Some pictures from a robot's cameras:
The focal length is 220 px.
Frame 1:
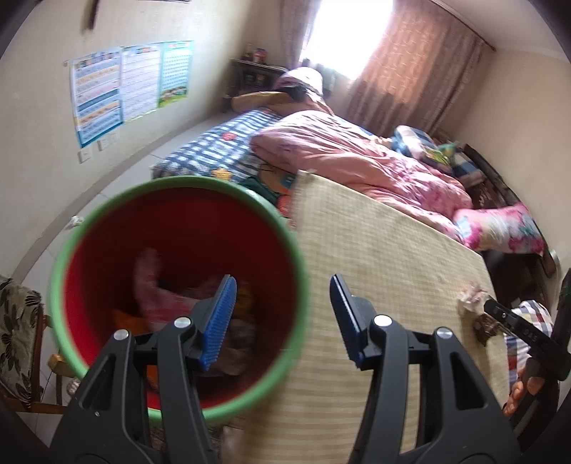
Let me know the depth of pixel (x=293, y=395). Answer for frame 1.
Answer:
15.5 cm
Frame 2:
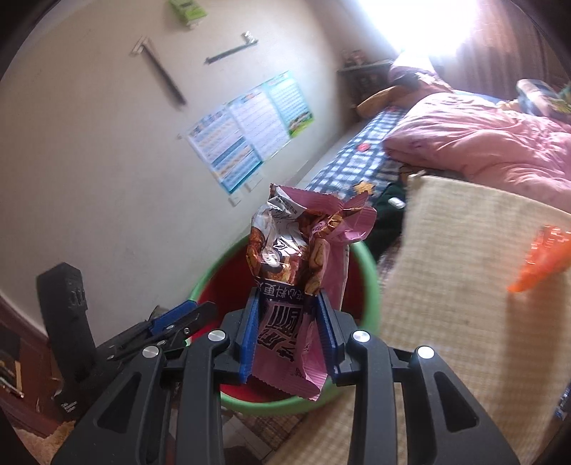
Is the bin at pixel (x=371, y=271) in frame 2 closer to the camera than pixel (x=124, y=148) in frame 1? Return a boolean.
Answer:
true
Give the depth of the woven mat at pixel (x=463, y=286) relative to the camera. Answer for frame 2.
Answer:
18.1 cm
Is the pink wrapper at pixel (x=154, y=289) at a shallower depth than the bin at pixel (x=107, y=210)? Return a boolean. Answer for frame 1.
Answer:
false
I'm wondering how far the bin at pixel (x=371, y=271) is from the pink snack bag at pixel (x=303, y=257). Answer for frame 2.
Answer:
11.4 cm
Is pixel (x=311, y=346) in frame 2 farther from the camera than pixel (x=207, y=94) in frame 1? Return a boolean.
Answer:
false
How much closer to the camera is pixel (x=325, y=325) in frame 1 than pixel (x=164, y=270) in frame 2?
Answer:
116.6 cm
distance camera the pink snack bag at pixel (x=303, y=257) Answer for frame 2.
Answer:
11.2 cm
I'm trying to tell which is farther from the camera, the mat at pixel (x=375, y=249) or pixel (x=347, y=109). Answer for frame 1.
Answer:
pixel (x=347, y=109)
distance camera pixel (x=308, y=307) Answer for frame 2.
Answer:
10.7 cm
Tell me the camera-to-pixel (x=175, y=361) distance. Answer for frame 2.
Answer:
6.4 cm
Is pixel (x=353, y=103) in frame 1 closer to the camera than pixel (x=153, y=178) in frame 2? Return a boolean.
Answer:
false
